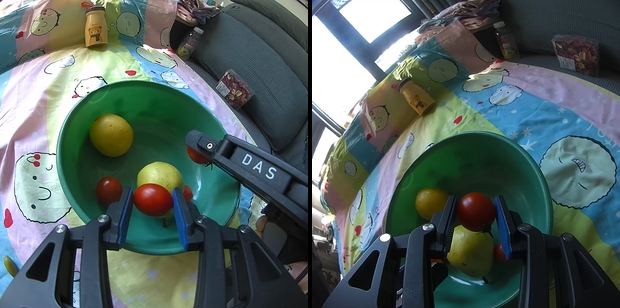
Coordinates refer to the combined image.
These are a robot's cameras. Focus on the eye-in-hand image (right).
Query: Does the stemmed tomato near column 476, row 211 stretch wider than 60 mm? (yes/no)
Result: no
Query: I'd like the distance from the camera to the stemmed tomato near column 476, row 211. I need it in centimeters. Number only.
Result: 10.2
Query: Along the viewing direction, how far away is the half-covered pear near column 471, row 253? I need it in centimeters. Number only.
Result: 11.9
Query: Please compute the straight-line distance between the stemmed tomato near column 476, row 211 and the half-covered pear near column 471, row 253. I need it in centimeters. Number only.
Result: 5.4
